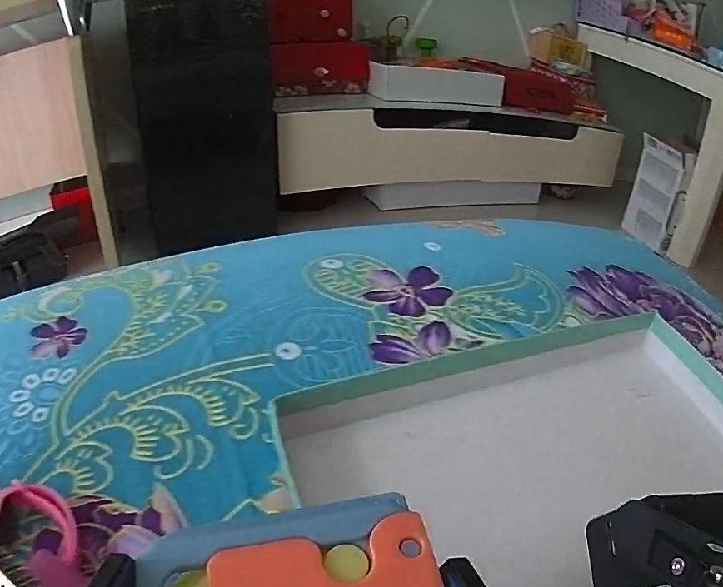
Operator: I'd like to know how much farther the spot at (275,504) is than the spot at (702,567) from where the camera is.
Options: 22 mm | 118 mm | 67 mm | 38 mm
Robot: 118 mm
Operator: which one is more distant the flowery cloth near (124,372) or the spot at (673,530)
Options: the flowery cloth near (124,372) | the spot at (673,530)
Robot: the flowery cloth near (124,372)
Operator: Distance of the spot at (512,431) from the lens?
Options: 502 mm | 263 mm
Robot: 263 mm
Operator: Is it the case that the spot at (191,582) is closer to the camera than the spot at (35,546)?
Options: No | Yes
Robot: Yes
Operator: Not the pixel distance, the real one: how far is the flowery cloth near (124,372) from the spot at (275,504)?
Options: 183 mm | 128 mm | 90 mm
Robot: 128 mm
